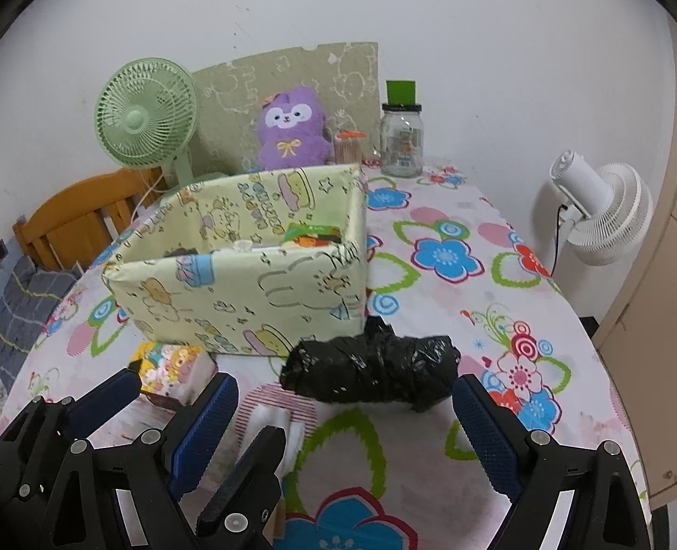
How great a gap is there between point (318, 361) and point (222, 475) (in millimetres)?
101

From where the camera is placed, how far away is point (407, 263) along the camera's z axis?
0.975ft

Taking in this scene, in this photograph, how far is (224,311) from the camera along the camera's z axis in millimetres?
178

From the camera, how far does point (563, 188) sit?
48.3 centimetres

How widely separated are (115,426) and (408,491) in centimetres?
23.3

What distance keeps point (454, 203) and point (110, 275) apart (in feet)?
1.44

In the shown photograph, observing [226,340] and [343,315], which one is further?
[226,340]

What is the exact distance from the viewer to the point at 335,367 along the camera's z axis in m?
0.16

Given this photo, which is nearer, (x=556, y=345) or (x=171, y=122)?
(x=556, y=345)

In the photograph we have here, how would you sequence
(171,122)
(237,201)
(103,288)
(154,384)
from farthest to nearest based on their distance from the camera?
(171,122)
(103,288)
(237,201)
(154,384)

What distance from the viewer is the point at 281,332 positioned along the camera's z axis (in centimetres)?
18.8

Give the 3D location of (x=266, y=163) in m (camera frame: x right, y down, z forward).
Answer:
(-0.136, -0.212, 0.506)

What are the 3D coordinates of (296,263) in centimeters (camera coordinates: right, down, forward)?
(-2.2, -0.6, 15.1)

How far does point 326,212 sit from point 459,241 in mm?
163

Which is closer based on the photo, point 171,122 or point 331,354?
point 331,354

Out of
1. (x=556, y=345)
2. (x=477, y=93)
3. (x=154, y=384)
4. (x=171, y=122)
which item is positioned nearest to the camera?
(x=154, y=384)

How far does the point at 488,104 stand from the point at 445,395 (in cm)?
66.3

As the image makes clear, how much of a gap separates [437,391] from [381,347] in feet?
0.14

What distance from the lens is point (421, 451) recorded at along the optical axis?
0.15 metres

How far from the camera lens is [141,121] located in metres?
0.35

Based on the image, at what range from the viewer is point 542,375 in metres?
0.17

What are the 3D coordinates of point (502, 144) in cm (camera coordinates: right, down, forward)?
(39.7, -33.1, 57.1)

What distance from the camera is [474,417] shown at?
0.08 m
